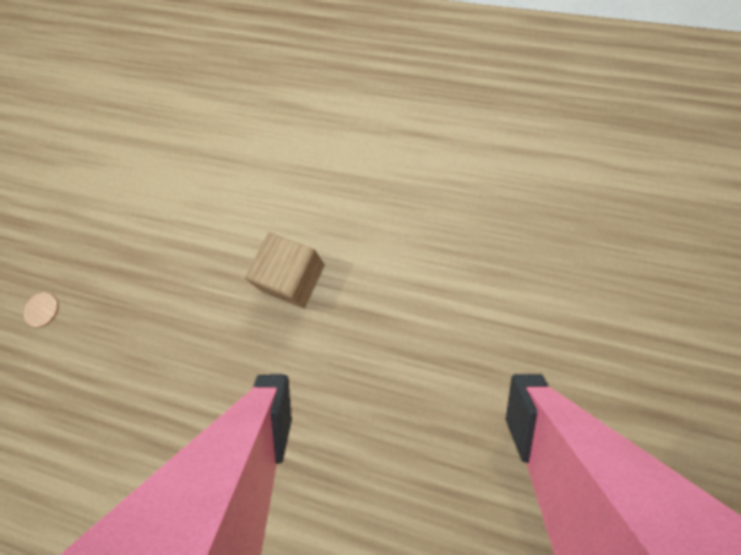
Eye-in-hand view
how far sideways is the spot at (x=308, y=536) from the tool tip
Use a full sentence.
The TCP must translate sideways to align with the spot at (x=308, y=536), by 4.0 centimeters to the left.
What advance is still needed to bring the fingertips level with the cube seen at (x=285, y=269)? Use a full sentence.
For the fingertips to be even with the cube seen at (x=285, y=269), the arm must advance 11.6 centimeters.
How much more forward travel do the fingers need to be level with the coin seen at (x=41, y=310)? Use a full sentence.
Along the tool axis, the coin seen at (x=41, y=310) sits beyond the tool tip by 14.6 centimeters.
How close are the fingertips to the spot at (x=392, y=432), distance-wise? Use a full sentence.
The gap from the gripper tips to the spot at (x=392, y=432) is around 11.3 centimeters.
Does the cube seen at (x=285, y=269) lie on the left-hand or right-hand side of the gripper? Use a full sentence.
Relative to the end effector, the cube seen at (x=285, y=269) falls on the left.
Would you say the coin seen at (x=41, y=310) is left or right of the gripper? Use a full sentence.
Compared with the jaws, the coin seen at (x=41, y=310) is off to the left.
